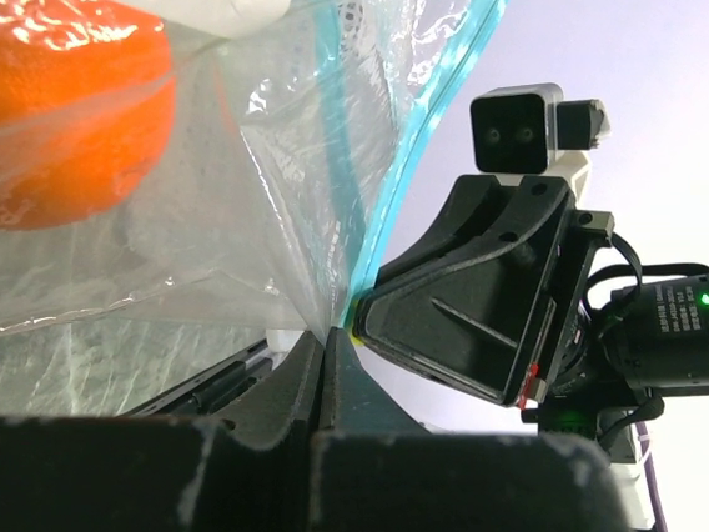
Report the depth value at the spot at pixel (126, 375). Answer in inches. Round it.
Close to 12 in.
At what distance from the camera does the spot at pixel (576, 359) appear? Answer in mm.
Around 258 mm.
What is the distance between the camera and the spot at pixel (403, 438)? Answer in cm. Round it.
Looks like 3 cm.
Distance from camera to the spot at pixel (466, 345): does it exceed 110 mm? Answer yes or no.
Yes
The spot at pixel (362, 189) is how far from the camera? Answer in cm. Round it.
The depth is 17 cm.
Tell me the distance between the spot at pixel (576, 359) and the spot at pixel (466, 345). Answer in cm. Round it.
10 cm or so.
